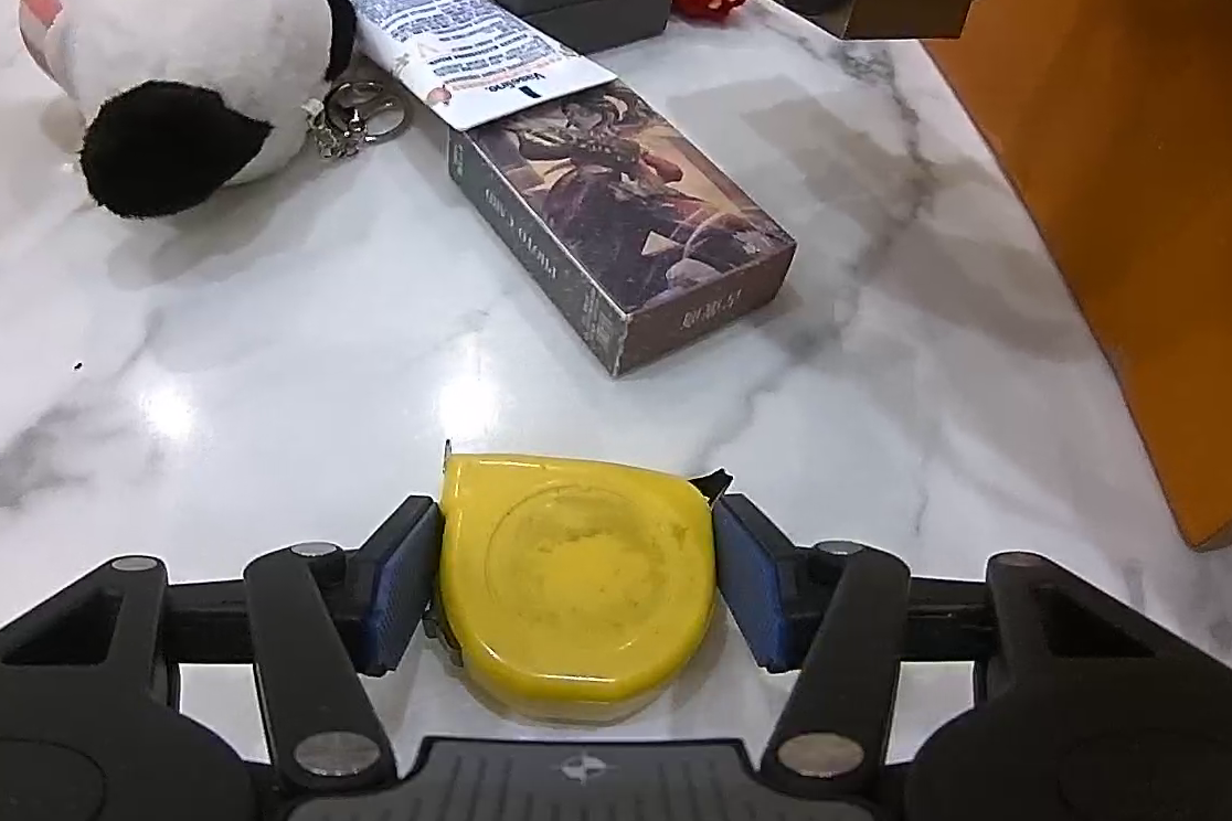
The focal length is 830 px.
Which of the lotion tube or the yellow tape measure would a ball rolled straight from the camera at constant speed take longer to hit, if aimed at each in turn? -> The lotion tube
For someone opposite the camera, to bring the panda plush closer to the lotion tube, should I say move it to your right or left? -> Left
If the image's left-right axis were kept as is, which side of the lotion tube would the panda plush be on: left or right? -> Left
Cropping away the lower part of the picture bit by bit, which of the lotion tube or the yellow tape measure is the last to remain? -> The lotion tube
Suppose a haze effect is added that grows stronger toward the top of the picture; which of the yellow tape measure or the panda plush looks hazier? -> The panda plush
